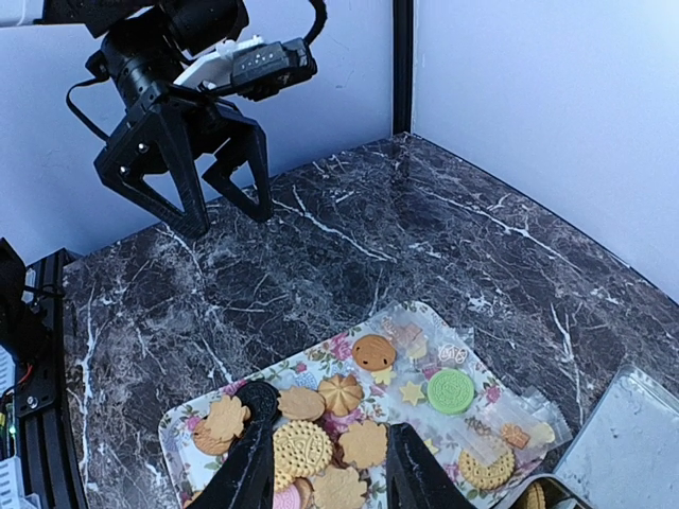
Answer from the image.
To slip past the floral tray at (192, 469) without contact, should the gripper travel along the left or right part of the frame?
right
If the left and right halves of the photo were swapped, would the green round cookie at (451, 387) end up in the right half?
no
